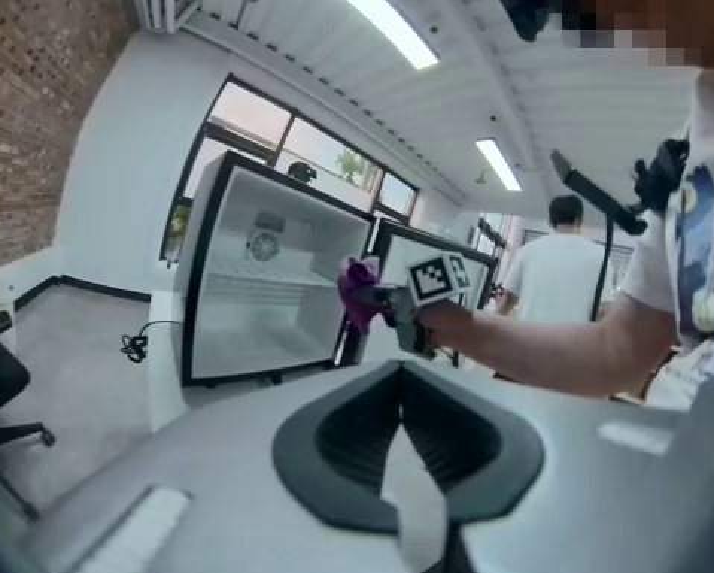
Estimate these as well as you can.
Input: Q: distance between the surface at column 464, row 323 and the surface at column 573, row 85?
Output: 83.6 in.
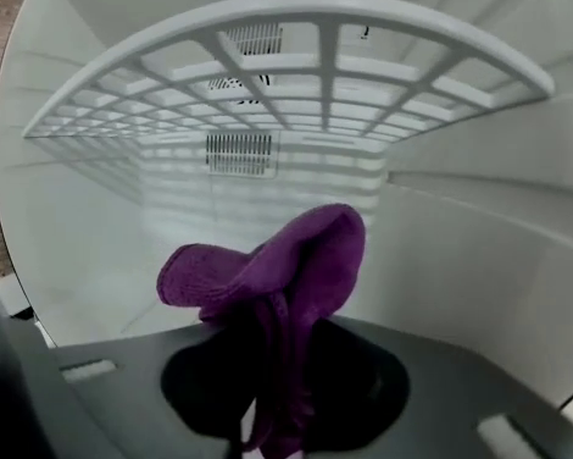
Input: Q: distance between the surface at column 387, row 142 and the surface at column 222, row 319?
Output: 8.2 in.
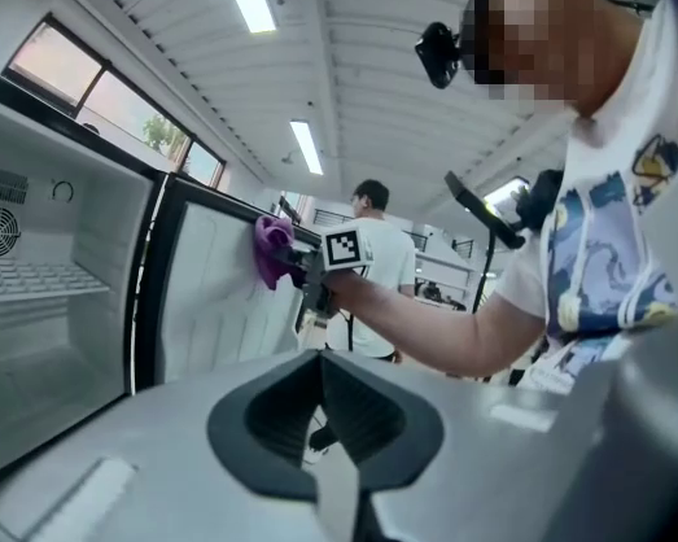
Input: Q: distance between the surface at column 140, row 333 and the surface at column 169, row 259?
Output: 5.3 in.
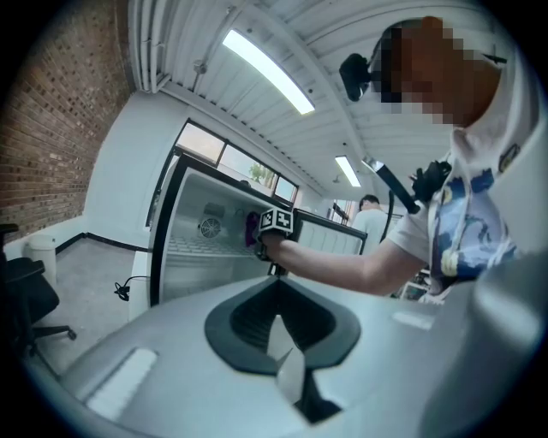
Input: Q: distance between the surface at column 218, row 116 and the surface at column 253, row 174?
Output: 57.1 in.
